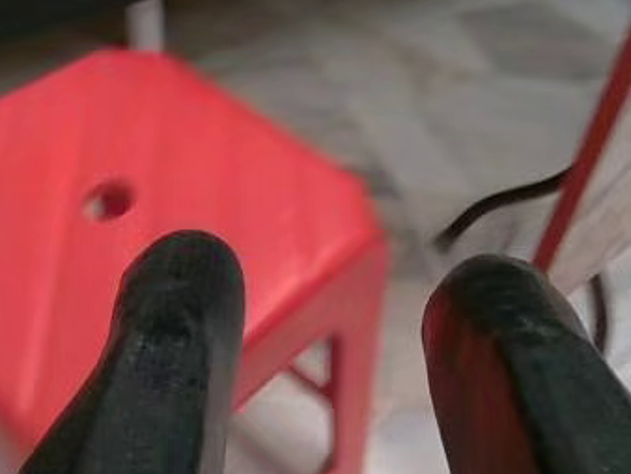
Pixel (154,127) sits 19 inches from the camera.
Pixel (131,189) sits 18 inches from the camera.
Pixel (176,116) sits 20 inches from the camera.
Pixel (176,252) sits 4 inches from the camera.
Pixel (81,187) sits 18 inches from the camera.
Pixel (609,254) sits 29 inches from the camera.
